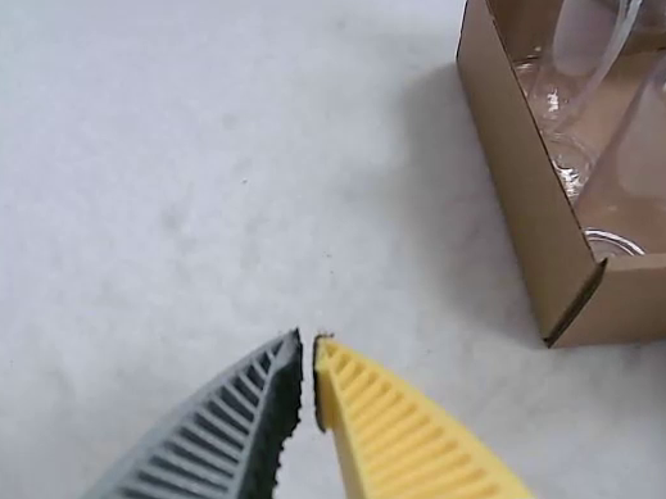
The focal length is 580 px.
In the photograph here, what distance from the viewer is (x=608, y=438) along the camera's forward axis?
17.7 centimetres

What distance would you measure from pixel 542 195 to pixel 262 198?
0.11 metres

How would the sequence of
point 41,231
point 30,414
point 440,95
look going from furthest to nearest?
point 440,95 > point 41,231 > point 30,414

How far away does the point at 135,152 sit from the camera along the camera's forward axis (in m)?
0.25

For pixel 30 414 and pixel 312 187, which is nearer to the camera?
pixel 30 414

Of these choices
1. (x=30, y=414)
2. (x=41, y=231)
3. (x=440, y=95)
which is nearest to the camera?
(x=30, y=414)

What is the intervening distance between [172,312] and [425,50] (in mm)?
174

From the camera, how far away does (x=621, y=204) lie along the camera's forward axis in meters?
0.20

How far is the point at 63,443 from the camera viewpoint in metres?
0.18

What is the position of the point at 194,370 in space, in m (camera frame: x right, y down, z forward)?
(-0.045, 0.039, 0.190)

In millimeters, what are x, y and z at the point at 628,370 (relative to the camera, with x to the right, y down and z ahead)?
(96, 39, 188)

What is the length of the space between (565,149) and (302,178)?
11.0 centimetres

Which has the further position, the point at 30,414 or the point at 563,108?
the point at 563,108

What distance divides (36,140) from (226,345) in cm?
13.1

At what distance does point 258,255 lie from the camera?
0.703 feet

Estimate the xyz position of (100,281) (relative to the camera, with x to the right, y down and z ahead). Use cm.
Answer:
(-8.3, 1.1, 20.9)

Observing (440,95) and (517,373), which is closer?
(517,373)

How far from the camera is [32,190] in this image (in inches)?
9.16

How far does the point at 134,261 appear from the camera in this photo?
21.4 centimetres

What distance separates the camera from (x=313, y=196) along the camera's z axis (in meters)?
0.23

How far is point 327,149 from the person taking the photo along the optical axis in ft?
0.80

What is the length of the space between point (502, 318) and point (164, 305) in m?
0.12

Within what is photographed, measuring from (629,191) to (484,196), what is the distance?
0.05 meters
